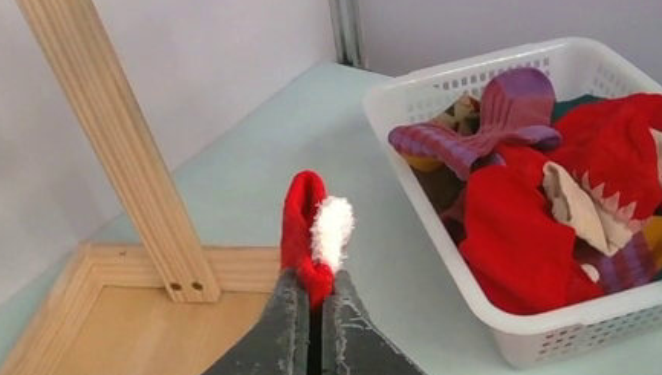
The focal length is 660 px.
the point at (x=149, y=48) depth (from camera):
718 mm
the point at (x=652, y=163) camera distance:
480 mm
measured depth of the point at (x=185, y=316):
606 mm
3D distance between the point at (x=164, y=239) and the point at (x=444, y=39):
508 mm
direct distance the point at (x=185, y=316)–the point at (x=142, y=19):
319 mm
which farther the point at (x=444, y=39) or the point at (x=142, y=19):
The point at (x=444, y=39)
